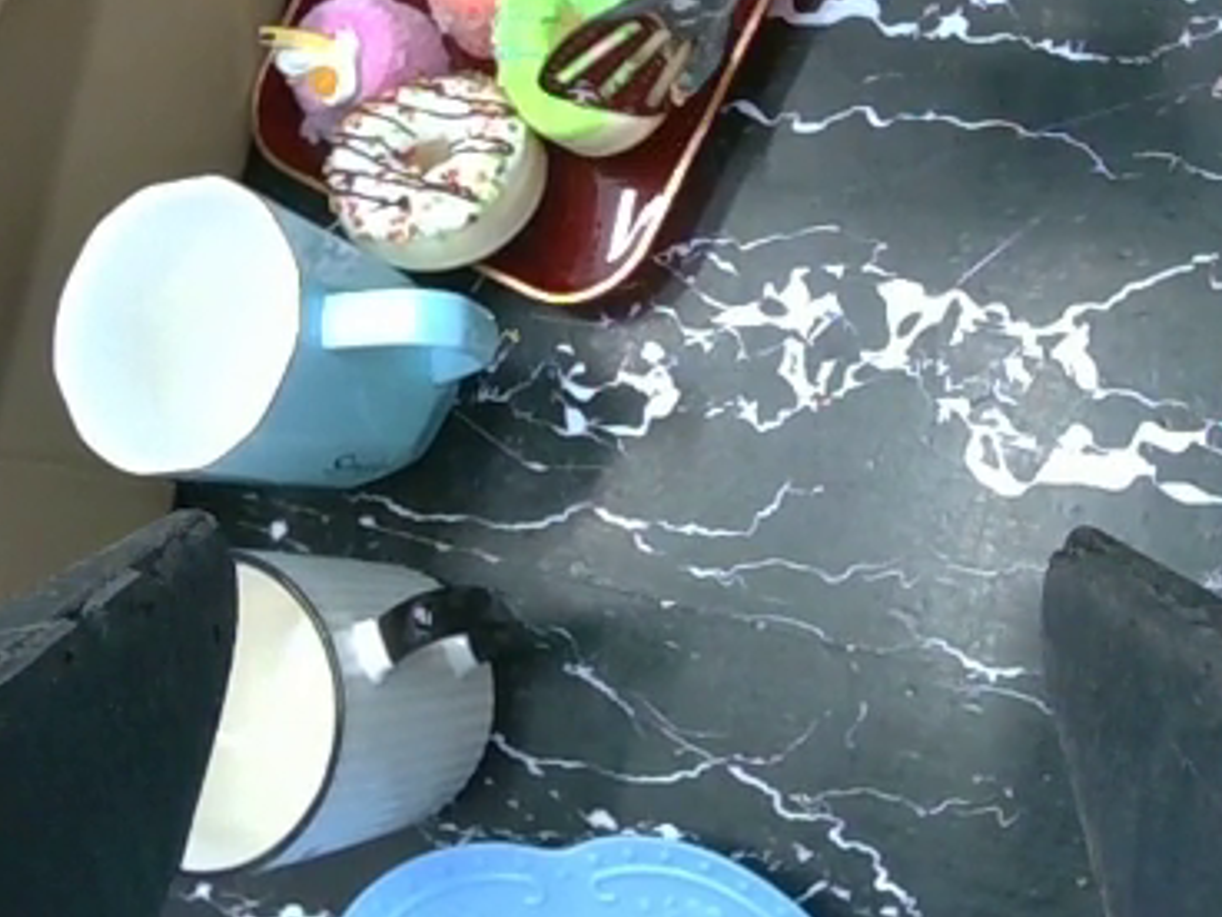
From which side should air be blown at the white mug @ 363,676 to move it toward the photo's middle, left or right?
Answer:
left
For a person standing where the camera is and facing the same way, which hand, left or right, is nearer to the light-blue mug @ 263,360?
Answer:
left
